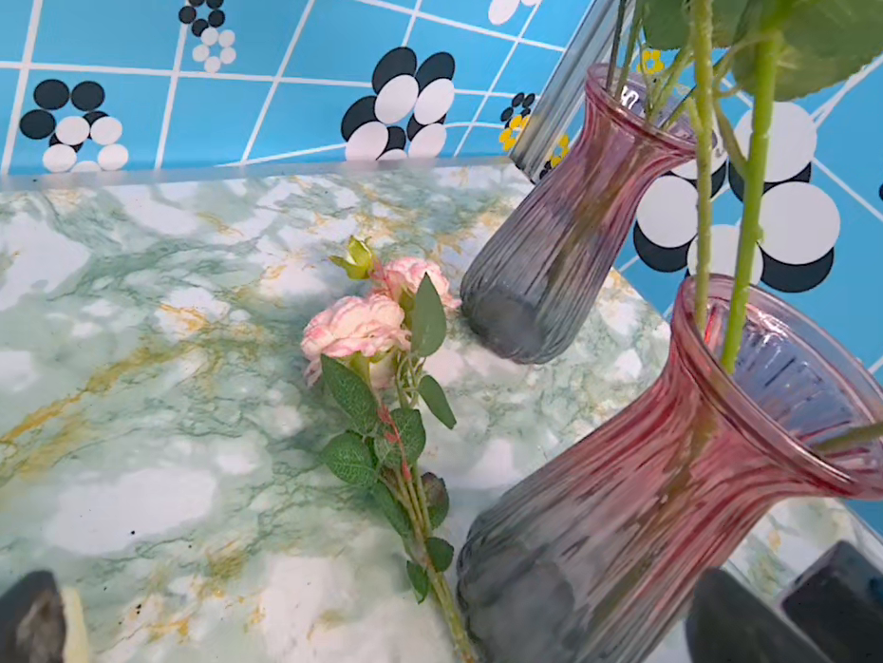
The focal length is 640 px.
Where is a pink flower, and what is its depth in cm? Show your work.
Pixel: (361, 322)
Edge pixels: (302, 349), (403, 313)
Size in pixels = sqrt((403 - 302)**2 + (349 - 313)**2) = 107 px
Real size ~ 7.2 cm
Depth = focal length * real size / size in pixels = 640 * 7.2 / 107 = 43.1 cm
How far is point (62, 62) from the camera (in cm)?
48.1
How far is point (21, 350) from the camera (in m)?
0.379
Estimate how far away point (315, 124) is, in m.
0.663
